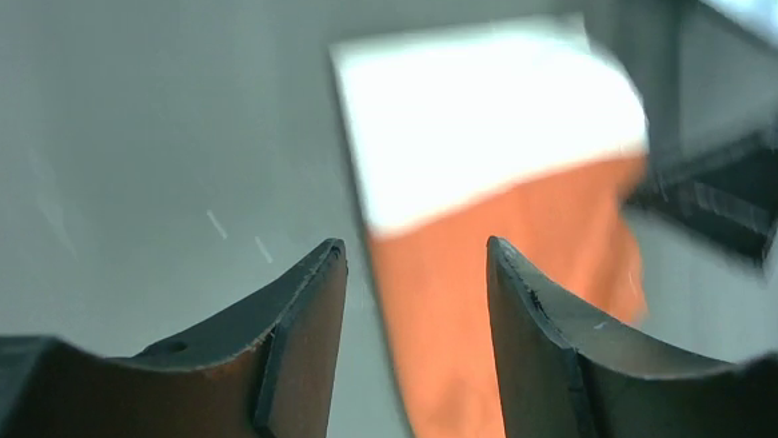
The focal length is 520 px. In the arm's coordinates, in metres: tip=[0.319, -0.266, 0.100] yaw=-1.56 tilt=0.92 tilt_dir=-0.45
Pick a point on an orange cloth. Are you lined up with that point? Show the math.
Orange cloth: at (562, 219)
Where the gripper would land if lowered straight down: (317, 216)
Offset right in the image ≈ 0.127 m
Offset up in the image ≈ -0.009 m
Image right, in the arm's axes = (cos(yaw), sin(yaw)) = (cos(-1.56), sin(-1.56)) = (0.011, -1.000)
Image up, in the arm's axes = (-sin(yaw), cos(yaw)) = (1.000, 0.011)
Move = offset right × image right + offset up × image up = 0.127 × (0.011, -1.000) + (-0.009) × (1.000, 0.011) = (-0.008, -0.127) m
New position = tip + move = (0.319, -0.266) + (-0.008, -0.127) = (0.311, -0.393) m
Length of the move = √((-0.008)² + (-0.127)²) = 0.127 m
Lined up (within 0.02 m)? 0.127 ≥ 0.02, so no
